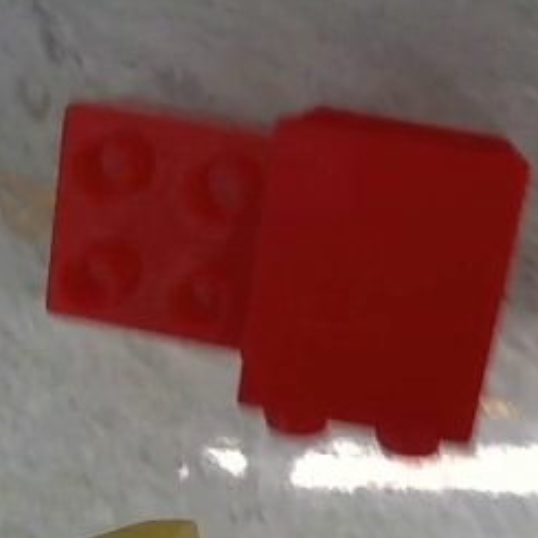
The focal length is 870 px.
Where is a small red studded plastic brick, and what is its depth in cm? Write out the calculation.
Position in the image: (159, 194)
Opposite edges: (139, 328), (168, 114)
Apparent size = √((168 − 139)² + (328 − 114)²) = 216 px
Real size ≈ 3.1 cm
Depth = focal length × real size / apparent size = 870 × 3.1 / 216 = 12.5 cm
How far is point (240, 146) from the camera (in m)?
0.12
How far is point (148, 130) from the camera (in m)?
0.12
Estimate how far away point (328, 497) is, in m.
0.15
